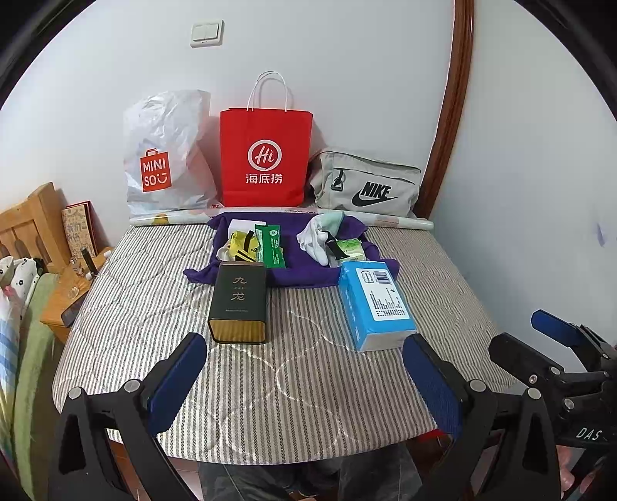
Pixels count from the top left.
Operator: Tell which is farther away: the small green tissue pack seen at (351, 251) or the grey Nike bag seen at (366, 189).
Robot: the grey Nike bag
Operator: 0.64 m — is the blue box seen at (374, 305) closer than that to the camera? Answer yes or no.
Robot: yes
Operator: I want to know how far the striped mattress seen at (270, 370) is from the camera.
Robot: 0.312 m
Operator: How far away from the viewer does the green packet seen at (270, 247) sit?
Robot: 0.459 m
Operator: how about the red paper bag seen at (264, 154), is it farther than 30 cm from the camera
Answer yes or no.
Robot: yes
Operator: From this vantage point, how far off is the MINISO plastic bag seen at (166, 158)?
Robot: 0.440 m
